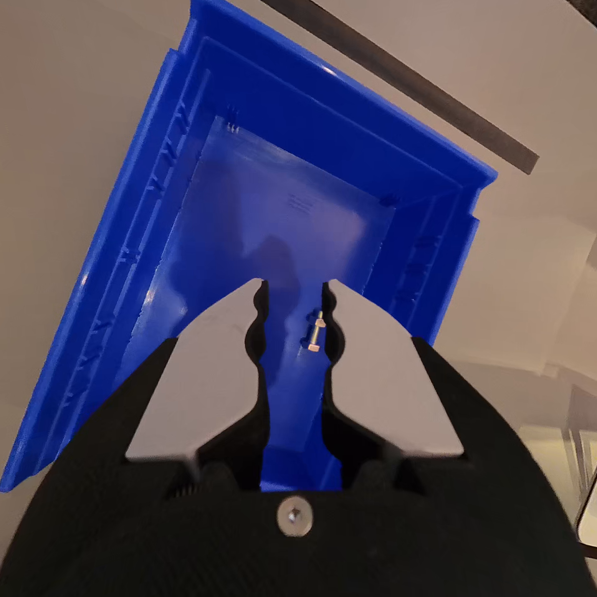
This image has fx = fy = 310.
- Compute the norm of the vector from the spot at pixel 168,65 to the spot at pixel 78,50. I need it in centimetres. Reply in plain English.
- The Euclidean distance from the spot at pixel 168,65 to the spot at pixel 78,50 measures 14.1 centimetres.
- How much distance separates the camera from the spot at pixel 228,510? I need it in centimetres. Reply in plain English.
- The spot at pixel 228,510 sits 5.0 centimetres from the camera.
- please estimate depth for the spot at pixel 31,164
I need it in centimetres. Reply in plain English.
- The spot at pixel 31,164 has a depth from the camera of 23.4 centimetres.
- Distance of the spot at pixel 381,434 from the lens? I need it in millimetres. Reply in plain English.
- Measured from the camera, the spot at pixel 381,434 is 67 millimetres away.
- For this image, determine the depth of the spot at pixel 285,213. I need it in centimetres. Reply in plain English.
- The distance from the camera to the spot at pixel 285,213 is 28.0 centimetres.
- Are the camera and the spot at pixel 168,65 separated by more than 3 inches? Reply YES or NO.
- YES
